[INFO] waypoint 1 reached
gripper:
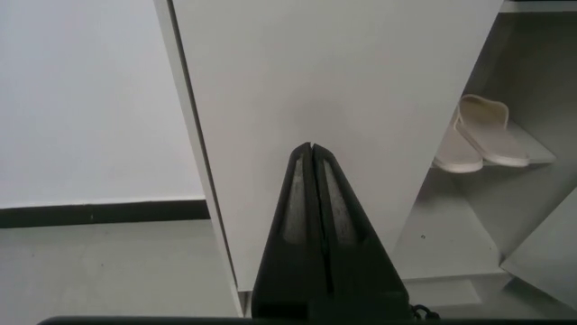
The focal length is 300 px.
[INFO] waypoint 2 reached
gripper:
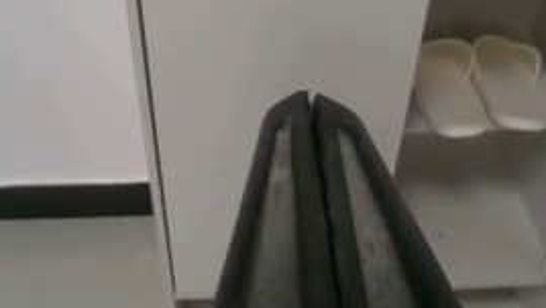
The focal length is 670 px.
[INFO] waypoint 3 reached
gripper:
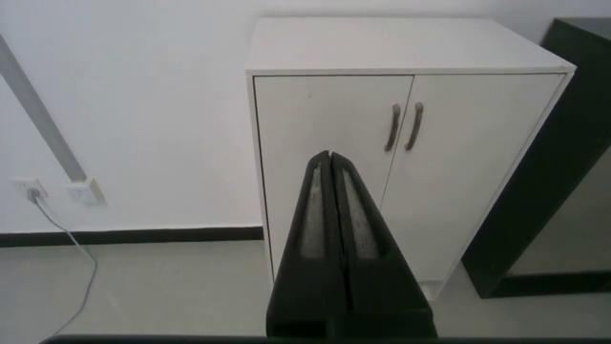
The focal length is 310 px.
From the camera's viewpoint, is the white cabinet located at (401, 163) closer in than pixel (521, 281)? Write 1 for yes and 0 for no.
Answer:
1
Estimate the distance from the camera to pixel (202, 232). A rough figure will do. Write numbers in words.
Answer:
One hundred twenty-five centimetres.
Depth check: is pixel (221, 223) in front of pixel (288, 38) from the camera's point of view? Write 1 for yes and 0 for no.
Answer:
0
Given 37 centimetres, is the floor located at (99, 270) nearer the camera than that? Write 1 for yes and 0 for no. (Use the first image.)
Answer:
0
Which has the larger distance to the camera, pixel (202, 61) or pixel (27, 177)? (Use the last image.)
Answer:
Pixel (27, 177).
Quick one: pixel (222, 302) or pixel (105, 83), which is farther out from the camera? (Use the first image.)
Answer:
Pixel (222, 302).
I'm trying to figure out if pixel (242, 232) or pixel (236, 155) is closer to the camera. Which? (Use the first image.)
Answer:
Pixel (236, 155).
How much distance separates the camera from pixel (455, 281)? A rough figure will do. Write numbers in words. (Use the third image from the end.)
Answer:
Seventy-one centimetres.
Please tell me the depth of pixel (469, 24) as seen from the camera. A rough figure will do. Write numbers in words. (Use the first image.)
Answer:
Twenty-six centimetres.
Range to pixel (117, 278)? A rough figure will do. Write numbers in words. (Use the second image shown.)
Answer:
One hundred fourteen centimetres.
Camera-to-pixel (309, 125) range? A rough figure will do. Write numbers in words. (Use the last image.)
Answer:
Fifty-nine centimetres.
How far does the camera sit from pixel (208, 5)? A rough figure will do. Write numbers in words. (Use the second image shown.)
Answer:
Sixty-two centimetres.
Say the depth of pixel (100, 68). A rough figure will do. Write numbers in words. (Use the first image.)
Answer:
Fifty-seven centimetres.
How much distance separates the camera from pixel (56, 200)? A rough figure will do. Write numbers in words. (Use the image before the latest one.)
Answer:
One hundred twenty centimetres.
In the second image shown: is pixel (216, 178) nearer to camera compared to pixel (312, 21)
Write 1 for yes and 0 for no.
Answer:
0
